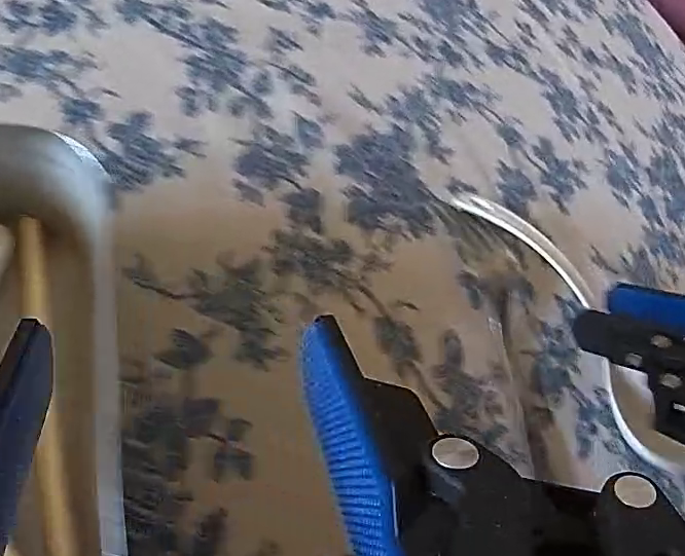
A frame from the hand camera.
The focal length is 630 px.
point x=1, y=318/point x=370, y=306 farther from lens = point x=370, y=306
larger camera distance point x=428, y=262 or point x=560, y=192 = point x=560, y=192
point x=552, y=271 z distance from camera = 0.302m
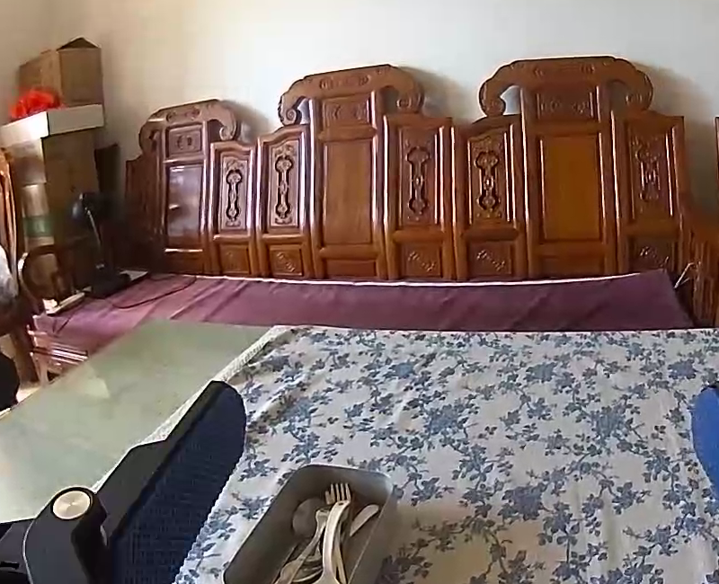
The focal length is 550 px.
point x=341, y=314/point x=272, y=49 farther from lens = point x=272, y=49
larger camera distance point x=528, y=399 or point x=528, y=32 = point x=528, y=32
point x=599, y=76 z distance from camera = 1.415m
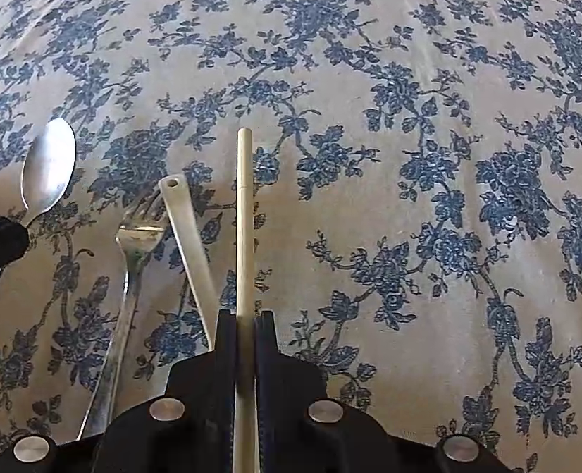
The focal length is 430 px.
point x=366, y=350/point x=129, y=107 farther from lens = point x=129, y=107
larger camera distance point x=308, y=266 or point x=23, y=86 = point x=23, y=86
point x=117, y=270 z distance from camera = 0.219m
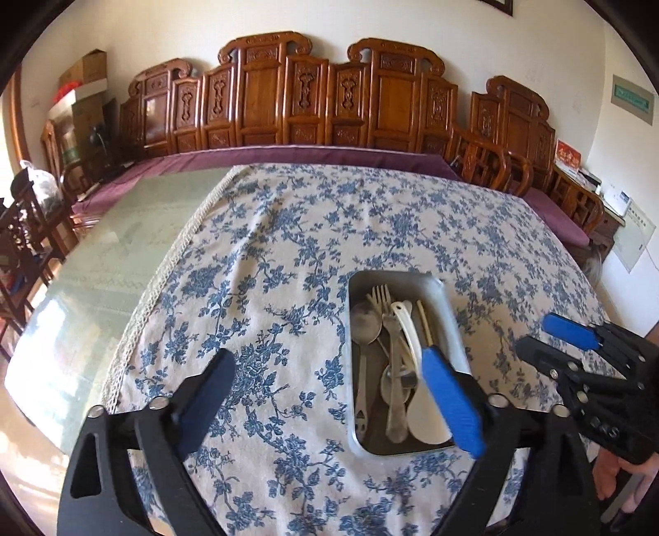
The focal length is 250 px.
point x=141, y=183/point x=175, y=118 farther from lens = point x=175, y=118
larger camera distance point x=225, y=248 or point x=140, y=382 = point x=225, y=248
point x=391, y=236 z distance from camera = 0.441m
